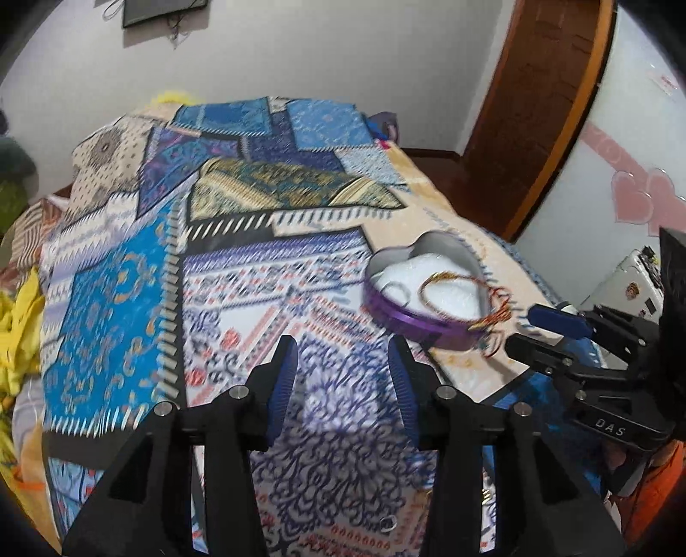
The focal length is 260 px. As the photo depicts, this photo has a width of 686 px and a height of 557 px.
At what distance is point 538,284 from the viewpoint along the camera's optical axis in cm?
24.0

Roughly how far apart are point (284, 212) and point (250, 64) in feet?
3.931

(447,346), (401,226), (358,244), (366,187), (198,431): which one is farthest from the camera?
(366,187)

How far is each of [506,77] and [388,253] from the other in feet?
6.692

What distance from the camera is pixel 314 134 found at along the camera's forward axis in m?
0.561

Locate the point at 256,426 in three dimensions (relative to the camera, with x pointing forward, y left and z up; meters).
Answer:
(0.065, 0.026, -0.044)

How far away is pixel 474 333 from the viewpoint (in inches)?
6.57

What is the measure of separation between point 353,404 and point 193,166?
335 millimetres

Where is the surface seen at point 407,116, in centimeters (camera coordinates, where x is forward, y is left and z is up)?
(149.8, -42.6, 107.0)

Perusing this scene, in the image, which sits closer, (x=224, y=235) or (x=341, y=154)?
(x=224, y=235)

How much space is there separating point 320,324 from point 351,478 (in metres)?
0.111

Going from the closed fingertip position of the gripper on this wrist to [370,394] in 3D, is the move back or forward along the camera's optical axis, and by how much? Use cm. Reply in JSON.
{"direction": "forward", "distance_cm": 2.5}

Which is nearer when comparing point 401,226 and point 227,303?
point 227,303

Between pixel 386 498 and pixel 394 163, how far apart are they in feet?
2.025

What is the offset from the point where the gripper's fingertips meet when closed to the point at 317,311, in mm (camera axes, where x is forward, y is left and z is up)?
(67, 20, 9)

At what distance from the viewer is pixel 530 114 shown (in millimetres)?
1156

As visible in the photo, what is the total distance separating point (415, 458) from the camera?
5.07 inches

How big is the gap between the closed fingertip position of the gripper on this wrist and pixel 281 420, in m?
0.057

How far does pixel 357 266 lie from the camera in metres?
0.230

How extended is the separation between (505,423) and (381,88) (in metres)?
1.676

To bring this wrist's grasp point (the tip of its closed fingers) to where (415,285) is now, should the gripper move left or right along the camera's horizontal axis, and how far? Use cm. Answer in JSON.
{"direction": "right", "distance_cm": 5.5}

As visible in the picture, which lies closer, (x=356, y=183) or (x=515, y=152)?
(x=356, y=183)

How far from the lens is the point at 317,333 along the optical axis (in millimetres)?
185

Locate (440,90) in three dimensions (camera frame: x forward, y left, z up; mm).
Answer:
(1386, -665, 1277)

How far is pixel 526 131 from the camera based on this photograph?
1.235m

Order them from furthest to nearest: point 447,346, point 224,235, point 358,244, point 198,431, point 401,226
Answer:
point 401,226 → point 358,244 → point 224,235 → point 447,346 → point 198,431

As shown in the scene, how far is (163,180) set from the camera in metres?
0.292
